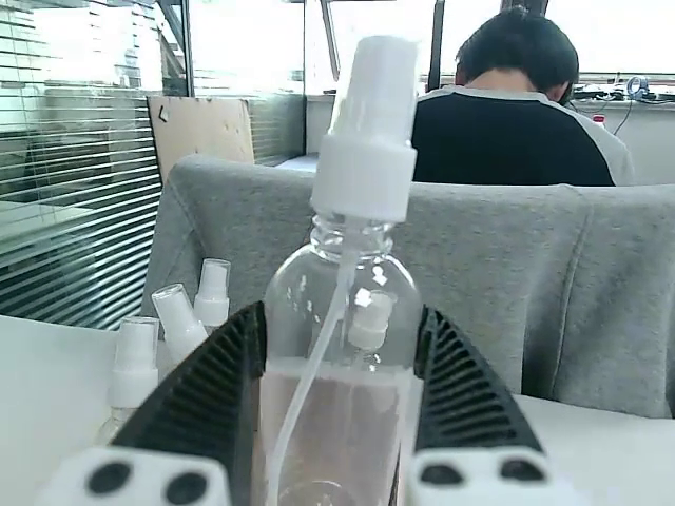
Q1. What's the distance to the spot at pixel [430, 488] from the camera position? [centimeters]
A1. 7.0

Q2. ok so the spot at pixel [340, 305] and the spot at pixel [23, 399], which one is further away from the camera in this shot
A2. spot at pixel [23, 399]

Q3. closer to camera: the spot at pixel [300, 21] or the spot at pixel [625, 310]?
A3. spot at pixel [625, 310]

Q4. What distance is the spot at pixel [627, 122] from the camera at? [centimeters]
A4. 218.2

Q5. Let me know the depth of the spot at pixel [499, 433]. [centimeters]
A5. 8.4

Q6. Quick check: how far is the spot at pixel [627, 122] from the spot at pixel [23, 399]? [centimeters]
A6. 247.2

